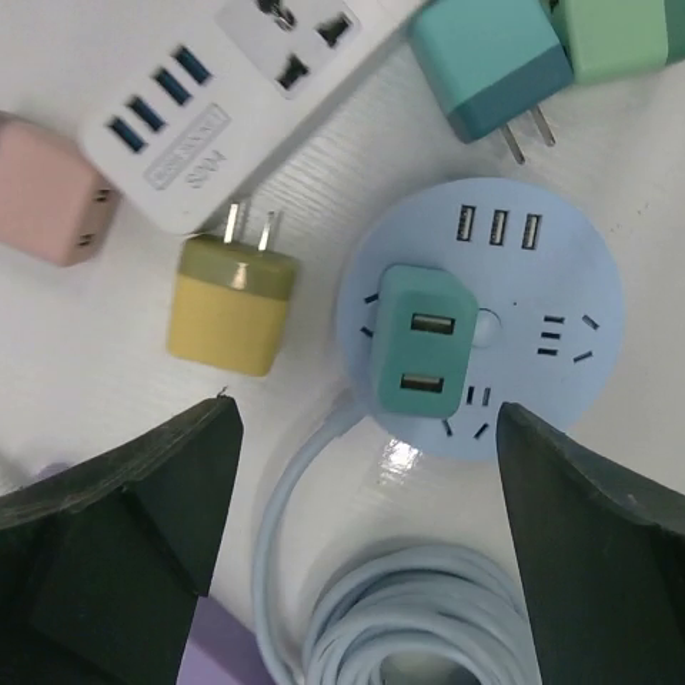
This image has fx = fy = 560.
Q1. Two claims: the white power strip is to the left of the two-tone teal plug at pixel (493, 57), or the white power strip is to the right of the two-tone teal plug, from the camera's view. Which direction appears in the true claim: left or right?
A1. left

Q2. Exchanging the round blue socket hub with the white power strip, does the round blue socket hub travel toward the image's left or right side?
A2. left

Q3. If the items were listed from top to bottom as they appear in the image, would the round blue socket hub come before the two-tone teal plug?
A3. no

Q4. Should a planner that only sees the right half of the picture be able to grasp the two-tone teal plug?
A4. yes

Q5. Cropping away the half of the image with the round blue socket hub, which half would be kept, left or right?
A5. left

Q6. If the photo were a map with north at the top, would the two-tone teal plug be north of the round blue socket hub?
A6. yes

